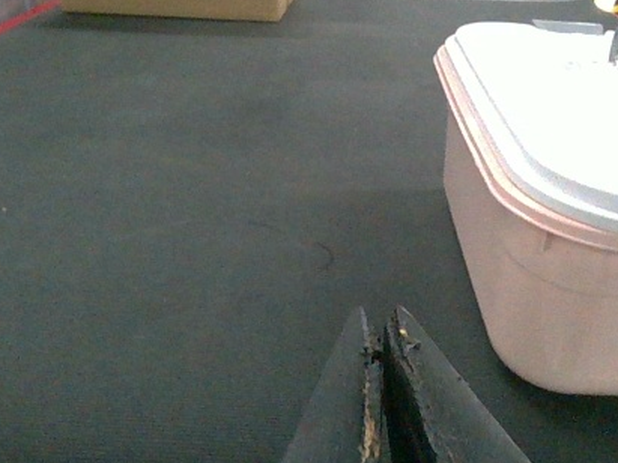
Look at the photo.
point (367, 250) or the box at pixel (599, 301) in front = box at pixel (599, 301)
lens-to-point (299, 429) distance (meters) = 0.07
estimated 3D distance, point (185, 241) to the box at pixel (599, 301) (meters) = 0.34
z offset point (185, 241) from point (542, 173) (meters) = 0.23
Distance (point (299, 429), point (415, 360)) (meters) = 0.02
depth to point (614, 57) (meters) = 0.45
